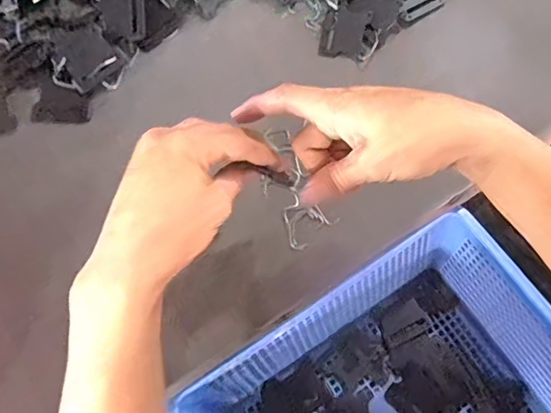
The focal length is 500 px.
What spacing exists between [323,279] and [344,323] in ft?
0.39

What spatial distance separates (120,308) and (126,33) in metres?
0.31

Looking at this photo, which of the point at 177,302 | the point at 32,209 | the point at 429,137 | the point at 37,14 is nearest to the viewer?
the point at 429,137

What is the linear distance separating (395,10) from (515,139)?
252 millimetres

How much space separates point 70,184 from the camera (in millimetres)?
450

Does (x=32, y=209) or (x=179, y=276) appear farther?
(x=32, y=209)

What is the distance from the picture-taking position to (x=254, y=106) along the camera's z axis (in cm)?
31.6

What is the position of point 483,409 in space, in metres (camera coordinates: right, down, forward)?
(0.196, 0.190, 0.471)

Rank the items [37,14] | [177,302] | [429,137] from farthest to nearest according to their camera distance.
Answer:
[37,14] → [177,302] → [429,137]

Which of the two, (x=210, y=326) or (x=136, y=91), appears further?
(x=136, y=91)

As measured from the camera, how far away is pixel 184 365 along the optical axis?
382 mm

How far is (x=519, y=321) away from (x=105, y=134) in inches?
15.91

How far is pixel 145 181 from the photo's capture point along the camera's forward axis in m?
0.27

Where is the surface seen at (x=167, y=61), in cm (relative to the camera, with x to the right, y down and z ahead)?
(-10.2, -14.0, 48.4)

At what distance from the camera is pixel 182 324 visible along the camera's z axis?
392mm

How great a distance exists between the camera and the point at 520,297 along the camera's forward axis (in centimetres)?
41.8

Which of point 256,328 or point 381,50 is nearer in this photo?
point 256,328

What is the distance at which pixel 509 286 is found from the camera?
424 mm

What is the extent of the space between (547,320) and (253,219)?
0.26 meters

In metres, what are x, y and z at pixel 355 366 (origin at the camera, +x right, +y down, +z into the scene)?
(0.079, 0.156, 0.497)

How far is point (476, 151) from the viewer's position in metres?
0.26

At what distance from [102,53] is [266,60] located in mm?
150

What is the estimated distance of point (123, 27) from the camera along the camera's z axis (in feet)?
1.57
